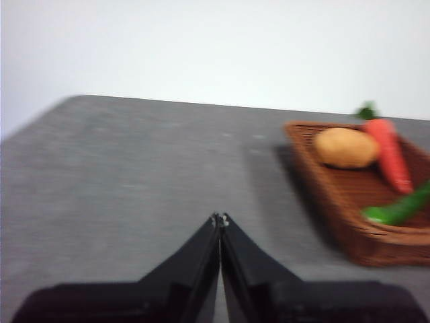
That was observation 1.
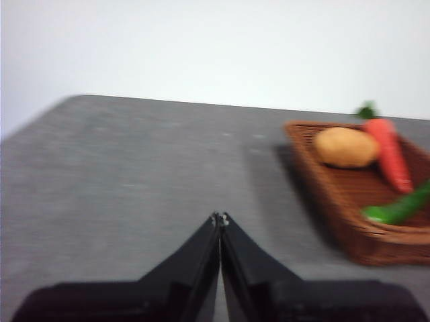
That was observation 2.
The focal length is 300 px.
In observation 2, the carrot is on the right.
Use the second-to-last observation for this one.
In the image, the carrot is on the right.
